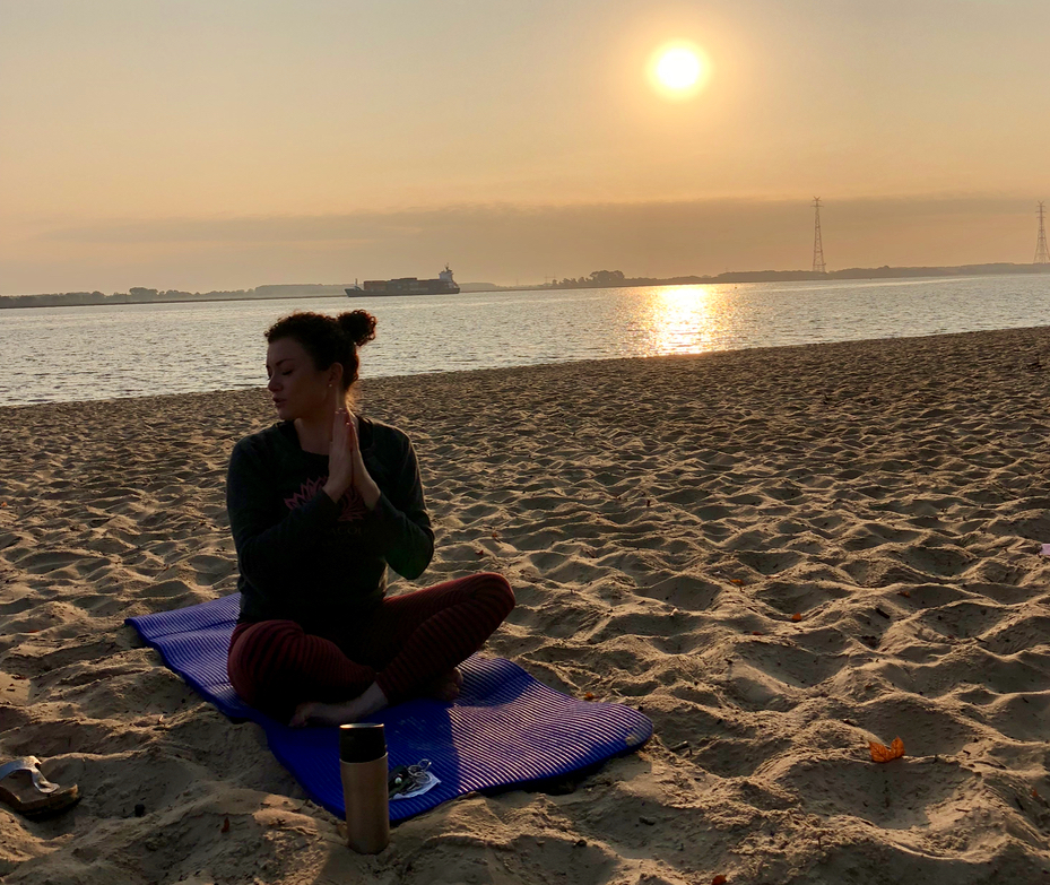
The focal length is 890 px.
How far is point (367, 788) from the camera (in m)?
2.287
